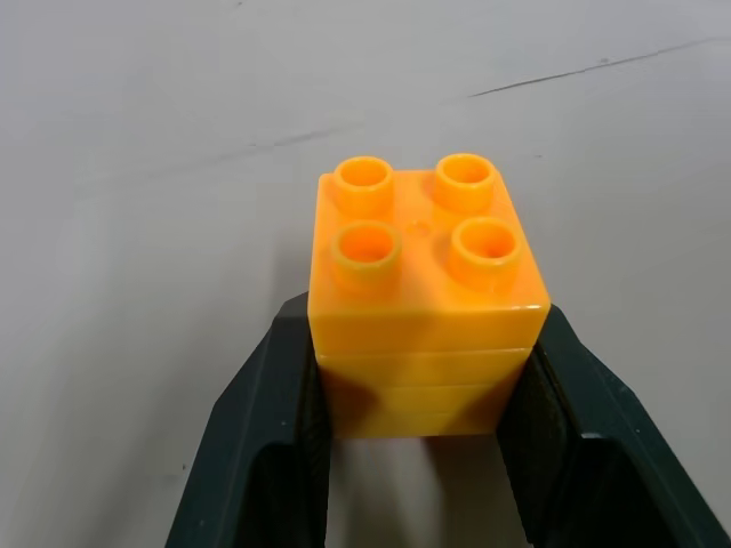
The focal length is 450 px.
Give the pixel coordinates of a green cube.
green cube not found

